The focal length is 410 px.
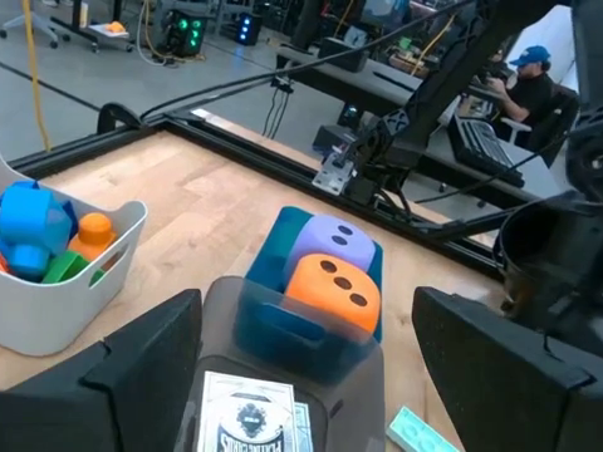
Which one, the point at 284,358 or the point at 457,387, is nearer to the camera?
the point at 457,387

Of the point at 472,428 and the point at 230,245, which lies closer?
the point at 472,428

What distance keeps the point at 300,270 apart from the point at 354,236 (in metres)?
0.107

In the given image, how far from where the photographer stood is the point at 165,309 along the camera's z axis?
0.088m

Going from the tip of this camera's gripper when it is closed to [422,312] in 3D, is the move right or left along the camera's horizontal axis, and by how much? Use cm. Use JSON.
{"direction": "right", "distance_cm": 2.9}

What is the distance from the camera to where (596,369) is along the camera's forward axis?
0.216 ft

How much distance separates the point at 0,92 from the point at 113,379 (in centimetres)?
319.2

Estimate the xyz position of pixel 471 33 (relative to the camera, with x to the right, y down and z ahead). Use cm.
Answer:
(20.6, -23.5, 51.3)

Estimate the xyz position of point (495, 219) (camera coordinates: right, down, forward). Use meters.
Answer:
(0.289, -0.010, 0.634)

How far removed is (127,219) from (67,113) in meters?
2.692

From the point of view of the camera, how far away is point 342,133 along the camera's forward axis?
347.5cm

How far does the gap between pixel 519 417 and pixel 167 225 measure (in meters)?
0.455

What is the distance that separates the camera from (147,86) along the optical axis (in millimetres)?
3484

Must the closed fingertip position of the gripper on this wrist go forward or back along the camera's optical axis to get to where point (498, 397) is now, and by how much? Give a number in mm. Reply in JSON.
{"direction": "back", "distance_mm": 34}

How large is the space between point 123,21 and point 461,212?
178.24 inches

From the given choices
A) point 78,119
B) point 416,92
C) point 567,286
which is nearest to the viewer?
point 567,286

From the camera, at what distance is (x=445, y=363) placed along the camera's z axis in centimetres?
9.3

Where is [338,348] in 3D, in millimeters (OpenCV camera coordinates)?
(29, 99, 330)

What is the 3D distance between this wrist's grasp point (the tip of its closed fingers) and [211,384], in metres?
0.195

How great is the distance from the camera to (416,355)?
0.447 m

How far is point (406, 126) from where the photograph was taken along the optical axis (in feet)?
1.999

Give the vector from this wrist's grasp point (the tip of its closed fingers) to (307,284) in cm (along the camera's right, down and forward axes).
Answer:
(0.3, 2.9, 23.5)

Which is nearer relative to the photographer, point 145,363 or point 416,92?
point 145,363

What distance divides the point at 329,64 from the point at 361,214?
534 millimetres

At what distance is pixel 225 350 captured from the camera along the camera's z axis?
0.349 metres

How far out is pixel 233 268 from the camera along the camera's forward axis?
458 millimetres

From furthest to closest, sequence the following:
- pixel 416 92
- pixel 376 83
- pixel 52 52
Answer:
pixel 52 52
pixel 376 83
pixel 416 92
